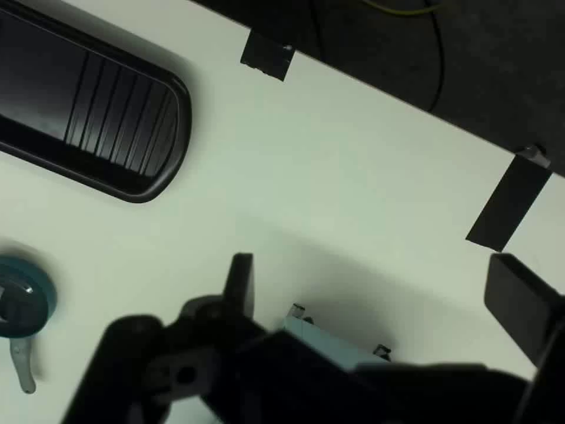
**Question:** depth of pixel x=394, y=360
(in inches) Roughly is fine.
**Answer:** 23 inches.

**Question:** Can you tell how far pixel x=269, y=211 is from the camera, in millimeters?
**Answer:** 516 millimeters.

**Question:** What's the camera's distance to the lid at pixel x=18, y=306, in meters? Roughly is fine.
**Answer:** 0.54 meters.

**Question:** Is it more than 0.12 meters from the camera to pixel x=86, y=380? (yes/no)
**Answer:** No.

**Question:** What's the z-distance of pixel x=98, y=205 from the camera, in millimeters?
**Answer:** 520 millimeters.

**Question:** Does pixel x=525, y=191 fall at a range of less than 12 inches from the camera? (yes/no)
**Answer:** No.

